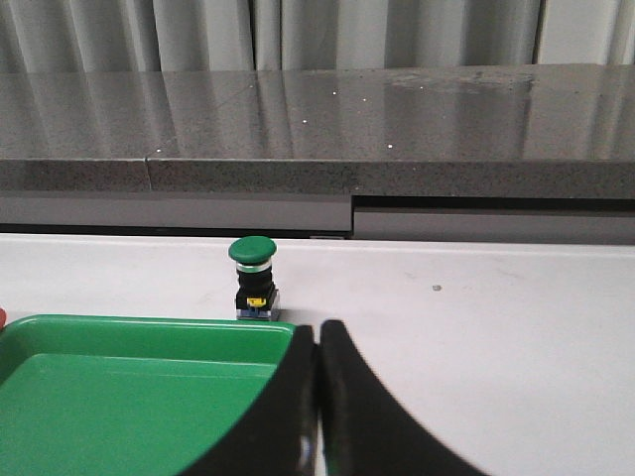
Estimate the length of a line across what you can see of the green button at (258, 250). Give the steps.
Physical span: about 3.6 cm
Endpoints: (229, 250), (275, 250)
Span in the image = 275 - 229 = 46 px
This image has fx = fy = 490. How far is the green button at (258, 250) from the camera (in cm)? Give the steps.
Distance from the camera = focal length * physical span / span in the image = 490 * 3.6 / 46 = 38.3 cm
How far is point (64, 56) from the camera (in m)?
1.062
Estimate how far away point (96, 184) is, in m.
0.550
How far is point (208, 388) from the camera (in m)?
0.357
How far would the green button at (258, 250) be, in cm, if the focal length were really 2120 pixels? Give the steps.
Distance from the camera = focal length * physical span / span in the image = 2120 * 3.6 / 46 = 165.9 cm
